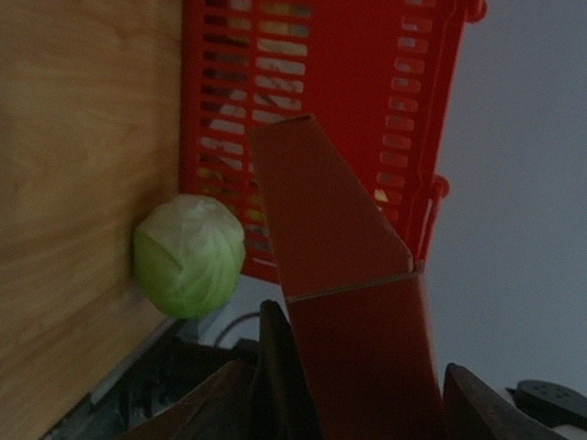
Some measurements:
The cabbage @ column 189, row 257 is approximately 0.087 m in width.
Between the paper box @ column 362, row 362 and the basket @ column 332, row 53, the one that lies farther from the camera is the basket.
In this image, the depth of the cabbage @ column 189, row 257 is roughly 0.445 m.
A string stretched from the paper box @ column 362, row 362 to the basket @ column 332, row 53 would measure 0.419 m.
